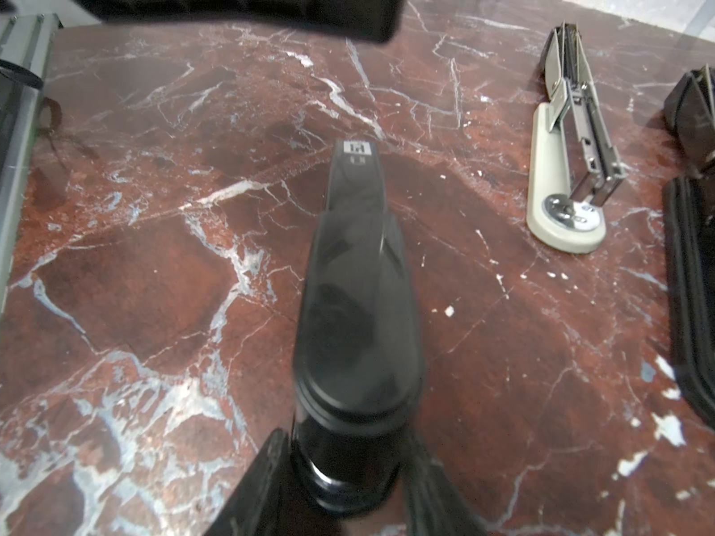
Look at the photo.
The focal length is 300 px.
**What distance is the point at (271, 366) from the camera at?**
12.0 cm.

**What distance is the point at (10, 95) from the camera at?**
23.0 cm.

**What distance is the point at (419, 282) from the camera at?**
15.0 cm.

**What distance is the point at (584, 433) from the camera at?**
11.3 cm.

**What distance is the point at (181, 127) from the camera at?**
22.7 cm.

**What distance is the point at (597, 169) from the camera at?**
16.6 cm.

